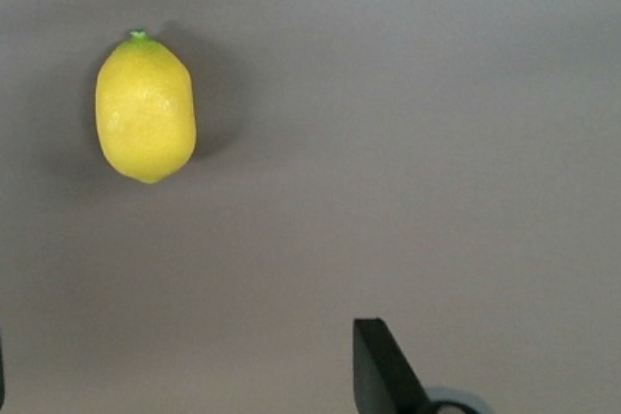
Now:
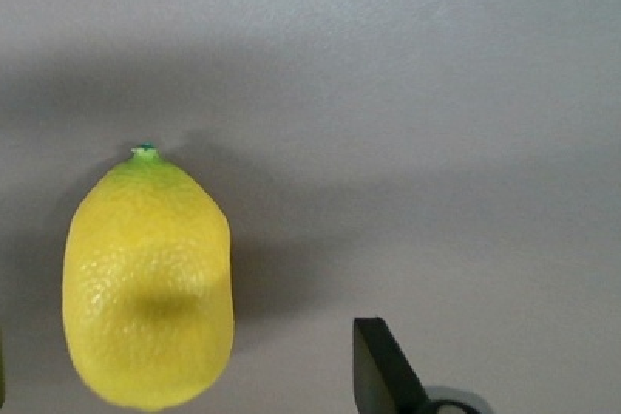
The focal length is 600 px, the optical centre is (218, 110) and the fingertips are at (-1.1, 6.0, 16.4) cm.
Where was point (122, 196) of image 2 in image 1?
[126, 58]
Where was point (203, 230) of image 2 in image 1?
[173, 76]
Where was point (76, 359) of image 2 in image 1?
[104, 147]
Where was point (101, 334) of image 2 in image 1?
[118, 133]
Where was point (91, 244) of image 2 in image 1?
[110, 84]
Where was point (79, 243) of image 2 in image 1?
[104, 83]
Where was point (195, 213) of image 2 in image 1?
[168, 66]
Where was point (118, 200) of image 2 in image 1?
[123, 60]
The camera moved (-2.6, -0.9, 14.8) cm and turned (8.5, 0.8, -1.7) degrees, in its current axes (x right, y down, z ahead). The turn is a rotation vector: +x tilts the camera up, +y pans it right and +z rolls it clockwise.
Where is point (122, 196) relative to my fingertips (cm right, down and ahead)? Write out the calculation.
Same point in image 1: (126, 58)
Lens distortion: small
Without the rotation = (126, 58) rotated by (-8.5, -0.8, 1.7) degrees = (118, 144)
Disparity in y = 144 - 196 = -52 px
Pixels from centre = 144 - 110 = 34 px
Depth = (focal length * move down - pixels from centre * move ahead) / disparity = (600 * (-0.9) - 34 * 14.8) / (-52) = (-540 - 503.2) / (-52) = -1043.2 / (-52) = 20.1 cm
Right of the camera = (x - centre x) * depth / focal length = (122 - 218) * 20.1 / 600 = -3.2 cm
Down from the camera = (y - centre y) * depth / focal length = (196 - 110) * 20.1 / 600 = 2.9 cm
From the fingertips = (right, down, depth) - fingertips = (-3.2, 2.9, 20.1) - (-1.1, 6.0, 16.4) = (-2.1, -3.1, 3.7) cm
If I closed now, would that point be between the fingertips? no
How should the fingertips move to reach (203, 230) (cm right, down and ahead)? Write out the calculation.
Same point in image 1: (173, 76)
Lens distortion: small
Without the rotation = (173, 76) rotated by (-8.5, -0.8, 1.7) degrees = (164, 164)
Disparity in y = 164 - 230 = -66 px
Pixels from centre = 164 - 110 = 54 px
Depth = (focal length * move down - pixels from centre * move ahead) / disparity = (600 * (-0.9) - 54 * 14.8) / (-66) = (-540 - 799.2) / (-66) = -1339.2 / (-66) = 20.3 cm
Right of the camera = (x - centre x) * depth / focal length = (203 - 218) * 20.3 / 600 = -0.5 cm
Down from the camera = (y - centre y) * depth / focal length = (230 - 110) * 20.3 / 600 = 4.1 cm
From the fingertips = (right, down, depth) - fingertips = (-0.5, 4.1, 20.3) - (-1.1, 6.0, 16.4) = (0.6, -1.9, 3.9) cm
If I closed now, would that point be between the fingertips? no
